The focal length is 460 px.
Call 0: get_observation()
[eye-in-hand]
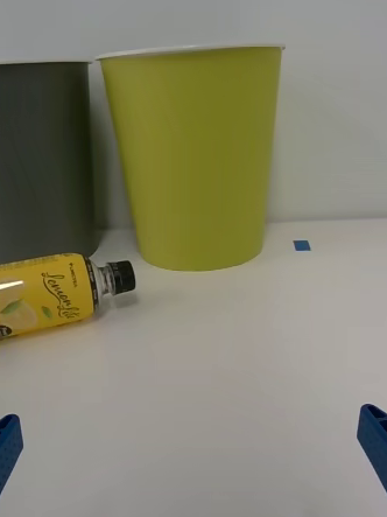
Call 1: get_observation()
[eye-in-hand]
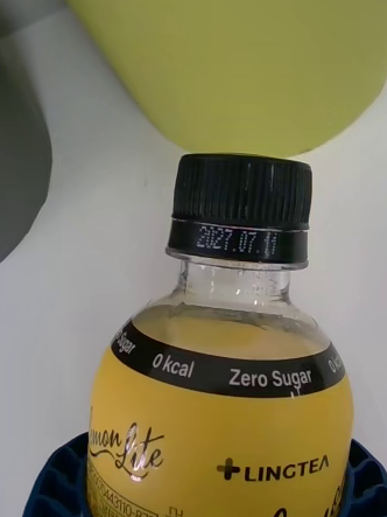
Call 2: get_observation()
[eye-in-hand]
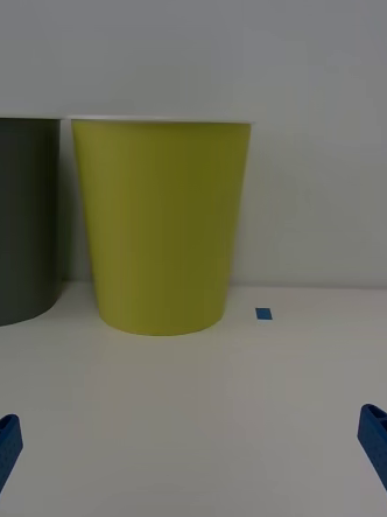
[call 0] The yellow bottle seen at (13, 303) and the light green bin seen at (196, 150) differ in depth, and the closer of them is the yellow bottle.
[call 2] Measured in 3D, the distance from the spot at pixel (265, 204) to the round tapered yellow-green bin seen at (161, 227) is 235 mm.
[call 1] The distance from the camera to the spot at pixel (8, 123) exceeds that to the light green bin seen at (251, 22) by 88 mm.
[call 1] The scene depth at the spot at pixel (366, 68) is 211 mm.
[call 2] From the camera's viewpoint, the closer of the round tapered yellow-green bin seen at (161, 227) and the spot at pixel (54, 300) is the round tapered yellow-green bin seen at (161, 227).
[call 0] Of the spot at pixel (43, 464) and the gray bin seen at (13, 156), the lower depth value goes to the spot at pixel (43, 464).
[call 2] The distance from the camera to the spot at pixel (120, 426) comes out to 351 mm.
